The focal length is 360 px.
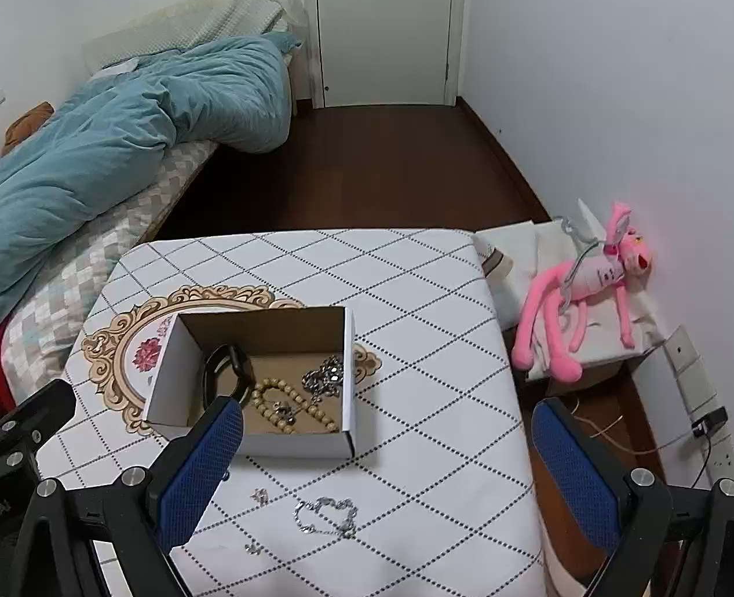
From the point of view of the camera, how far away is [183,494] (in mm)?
69

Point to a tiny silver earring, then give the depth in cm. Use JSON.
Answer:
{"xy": [260, 495], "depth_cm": 27.7}

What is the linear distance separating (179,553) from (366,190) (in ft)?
4.404

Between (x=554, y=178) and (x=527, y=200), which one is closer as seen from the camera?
(x=554, y=178)

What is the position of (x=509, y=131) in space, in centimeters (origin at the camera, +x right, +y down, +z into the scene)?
(62.4, -74.6, 137.5)

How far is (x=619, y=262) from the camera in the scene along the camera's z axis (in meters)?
0.648

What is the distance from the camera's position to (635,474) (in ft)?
0.197

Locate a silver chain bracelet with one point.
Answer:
[327, 515]

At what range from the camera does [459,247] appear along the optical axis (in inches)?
18.94

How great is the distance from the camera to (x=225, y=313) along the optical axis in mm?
327

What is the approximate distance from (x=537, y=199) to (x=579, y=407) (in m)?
0.804

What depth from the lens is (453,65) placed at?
6.137 ft

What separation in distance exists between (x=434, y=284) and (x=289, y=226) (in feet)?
3.048

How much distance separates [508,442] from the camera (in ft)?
0.981

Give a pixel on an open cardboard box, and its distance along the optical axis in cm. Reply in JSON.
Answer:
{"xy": [297, 441], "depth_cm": 26.0}

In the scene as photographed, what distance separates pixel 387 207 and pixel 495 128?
782 millimetres

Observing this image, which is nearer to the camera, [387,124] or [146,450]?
[146,450]

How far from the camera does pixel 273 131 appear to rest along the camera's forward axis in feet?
3.975

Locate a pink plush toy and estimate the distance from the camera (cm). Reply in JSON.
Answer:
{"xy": [587, 282], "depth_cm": 69.0}

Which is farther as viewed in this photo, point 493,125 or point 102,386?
point 493,125

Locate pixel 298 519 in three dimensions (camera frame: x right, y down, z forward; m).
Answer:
(-0.062, 0.191, 0.263)
